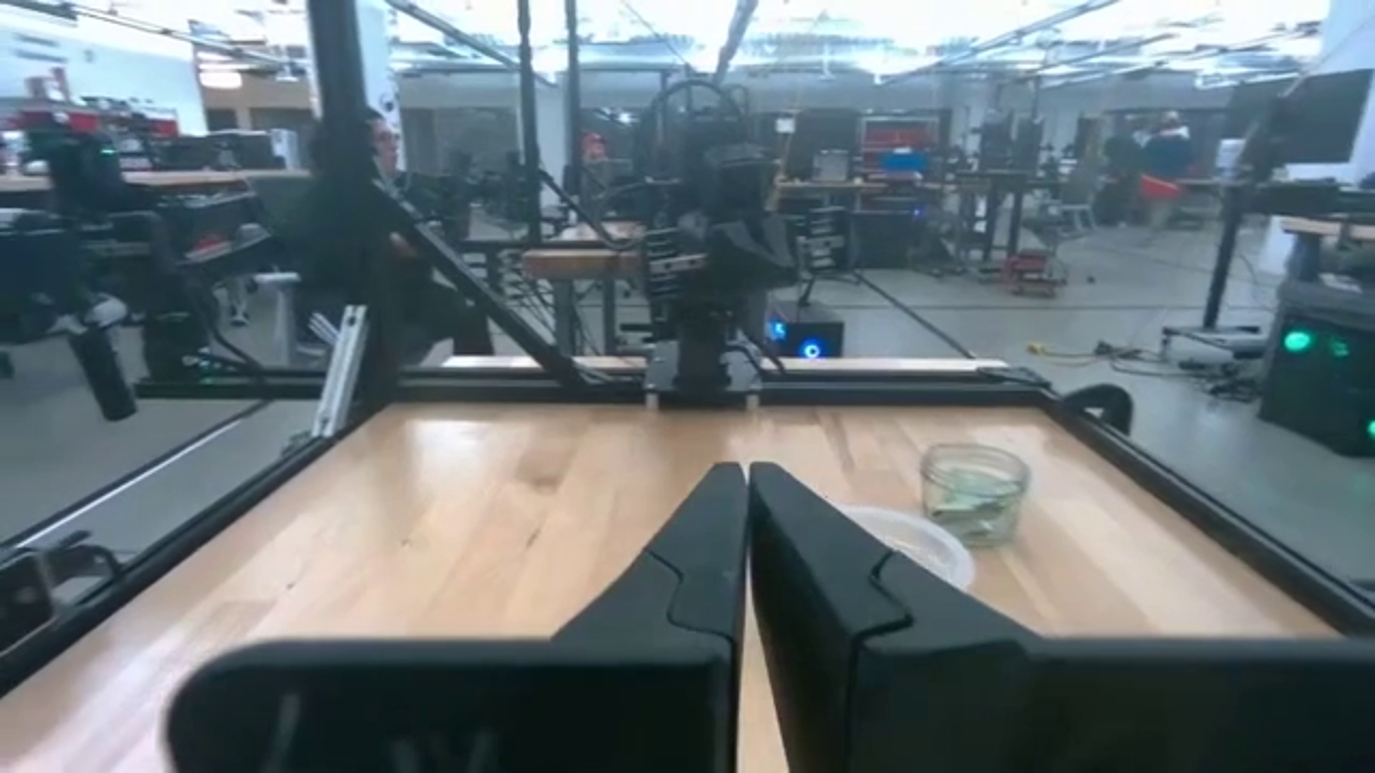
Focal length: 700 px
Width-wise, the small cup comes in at 64 mm.
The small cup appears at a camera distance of 480 mm.
